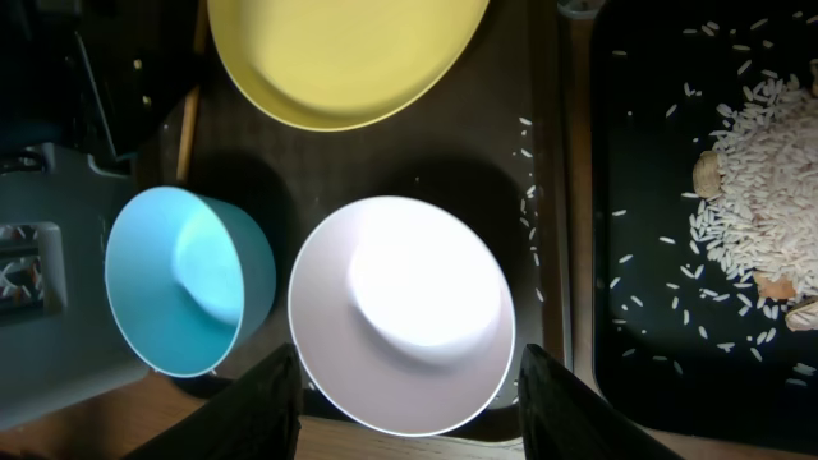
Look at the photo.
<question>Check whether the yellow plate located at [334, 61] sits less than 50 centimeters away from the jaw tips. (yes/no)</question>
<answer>yes</answer>
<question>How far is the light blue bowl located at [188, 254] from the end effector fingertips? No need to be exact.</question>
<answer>It measures 27 centimeters.</answer>
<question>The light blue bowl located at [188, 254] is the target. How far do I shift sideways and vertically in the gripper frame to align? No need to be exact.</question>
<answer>It's 16 centimeters to the left and 7 centimeters down in the gripper's frame.</answer>
